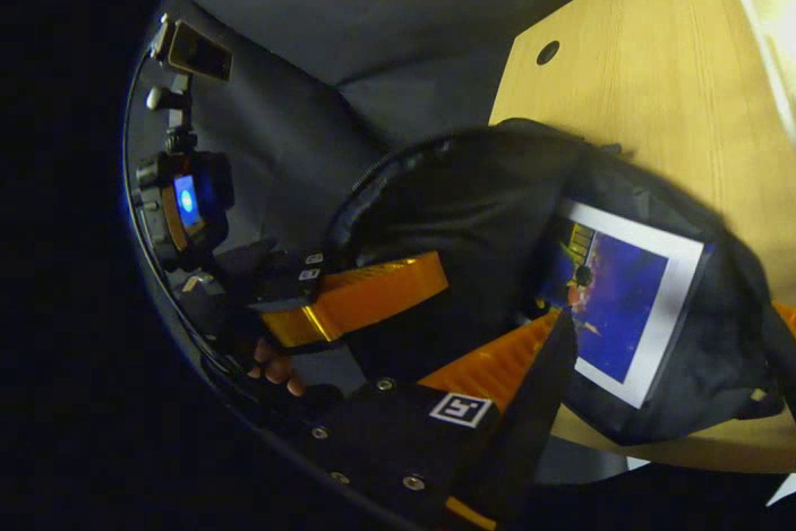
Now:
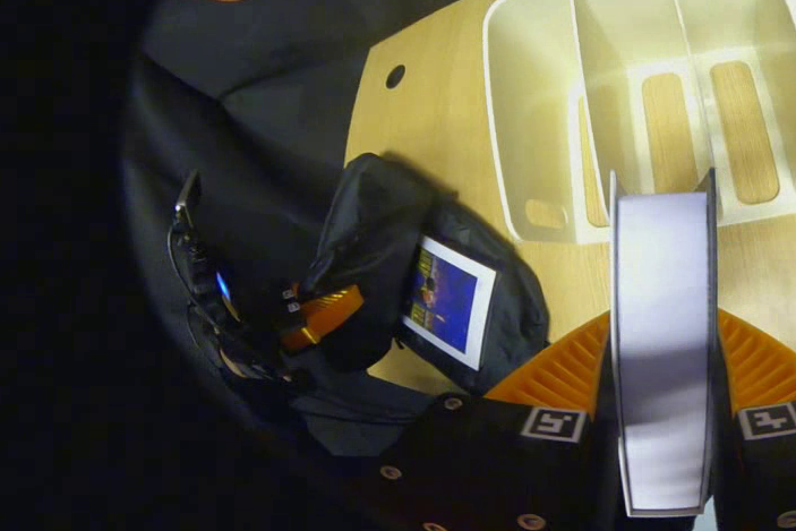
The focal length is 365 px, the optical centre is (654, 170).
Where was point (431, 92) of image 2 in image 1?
[594, 58]
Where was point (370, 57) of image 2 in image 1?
[516, 44]
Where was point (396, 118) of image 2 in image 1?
[551, 91]
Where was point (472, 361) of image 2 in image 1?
[635, 396]
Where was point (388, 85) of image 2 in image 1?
[540, 62]
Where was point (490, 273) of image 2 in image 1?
[692, 251]
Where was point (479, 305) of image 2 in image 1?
[665, 305]
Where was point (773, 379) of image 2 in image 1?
on the gripper
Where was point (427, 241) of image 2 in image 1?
[578, 209]
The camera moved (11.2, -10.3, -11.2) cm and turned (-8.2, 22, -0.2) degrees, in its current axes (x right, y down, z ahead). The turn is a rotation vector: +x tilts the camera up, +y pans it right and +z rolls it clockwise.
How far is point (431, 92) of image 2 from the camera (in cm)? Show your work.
Same point in image 1: (594, 58)
Lens distortion: too large to triangulate
Estimated depth ≈ 51.5 cm
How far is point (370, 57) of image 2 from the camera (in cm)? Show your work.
Same point in image 1: (516, 44)
Lens distortion: too large to triangulate
Estimated depth ≈ 60.9 cm
